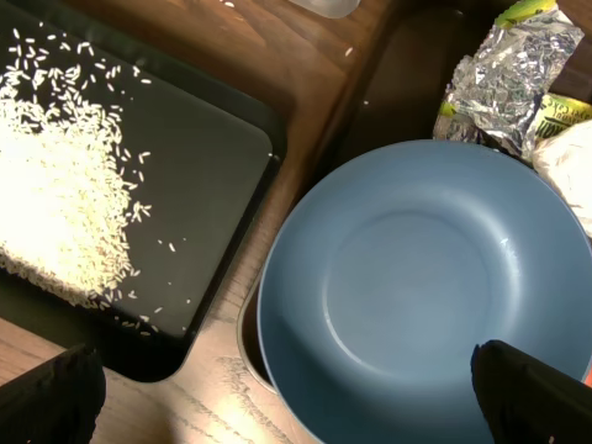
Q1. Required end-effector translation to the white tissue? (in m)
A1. Should be 0.18 meters to the right, 0.00 meters up and 0.17 meters forward.

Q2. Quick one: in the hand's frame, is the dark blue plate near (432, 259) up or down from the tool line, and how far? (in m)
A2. The up/down offset of the dark blue plate near (432, 259) from the tool axis, in gripper coordinates, is 0.07 meters down.

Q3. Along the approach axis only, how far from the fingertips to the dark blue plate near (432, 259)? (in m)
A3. Still 0.17 meters.

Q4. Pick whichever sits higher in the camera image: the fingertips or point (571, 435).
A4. The fingertips are higher in the camera image.

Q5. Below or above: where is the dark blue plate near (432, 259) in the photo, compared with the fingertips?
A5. The dark blue plate near (432, 259) appears above the fingertips in the photo.

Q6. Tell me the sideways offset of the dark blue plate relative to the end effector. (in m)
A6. 0.10 meters to the right.

